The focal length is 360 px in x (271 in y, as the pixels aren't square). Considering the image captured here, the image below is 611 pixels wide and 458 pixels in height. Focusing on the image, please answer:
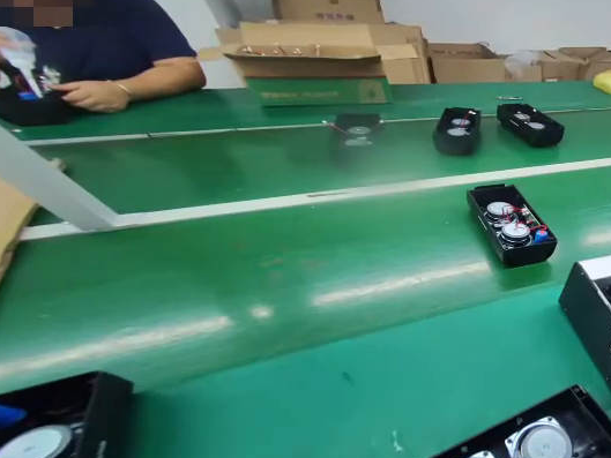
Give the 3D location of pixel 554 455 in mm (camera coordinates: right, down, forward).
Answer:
(197, 292, 279)

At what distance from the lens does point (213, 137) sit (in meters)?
1.229

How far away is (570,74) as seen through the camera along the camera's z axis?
233.3 cm

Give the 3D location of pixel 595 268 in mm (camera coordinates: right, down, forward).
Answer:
(290, 56, 335)

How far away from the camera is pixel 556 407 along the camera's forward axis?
0.338 m

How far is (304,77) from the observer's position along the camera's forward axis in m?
1.239

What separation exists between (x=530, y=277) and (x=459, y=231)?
0.611ft

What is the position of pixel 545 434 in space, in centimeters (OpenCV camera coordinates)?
(20.2, 28.1, 30.4)

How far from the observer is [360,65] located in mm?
1179

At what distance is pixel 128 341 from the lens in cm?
70.2

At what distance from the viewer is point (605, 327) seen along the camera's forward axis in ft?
1.024

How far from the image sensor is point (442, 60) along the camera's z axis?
104.85 inches

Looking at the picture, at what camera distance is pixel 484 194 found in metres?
0.639
